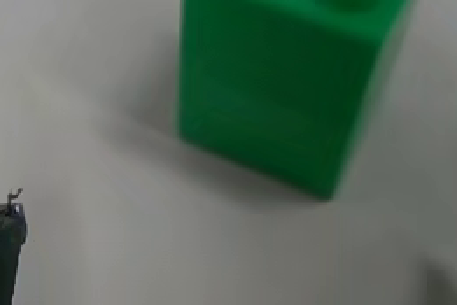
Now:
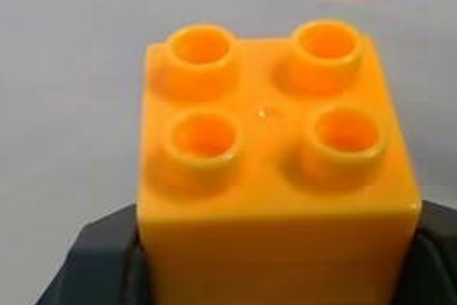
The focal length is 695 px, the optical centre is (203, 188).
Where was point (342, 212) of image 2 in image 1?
moved
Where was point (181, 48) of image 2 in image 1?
moved
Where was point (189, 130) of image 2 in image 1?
moved
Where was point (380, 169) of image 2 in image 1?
moved
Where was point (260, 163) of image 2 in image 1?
moved
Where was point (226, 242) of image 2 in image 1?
moved
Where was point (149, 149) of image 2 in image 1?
moved
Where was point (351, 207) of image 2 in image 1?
moved
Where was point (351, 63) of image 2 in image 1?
moved
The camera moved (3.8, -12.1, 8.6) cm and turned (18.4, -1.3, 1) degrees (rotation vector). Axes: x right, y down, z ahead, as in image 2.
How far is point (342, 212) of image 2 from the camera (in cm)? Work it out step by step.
In image 1: it moved, so can't triangulate
Estimated depth ≈ 7.7 cm
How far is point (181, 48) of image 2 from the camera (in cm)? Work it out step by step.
In image 1: it moved, so can't triangulate
Estimated depth ≈ 9.4 cm
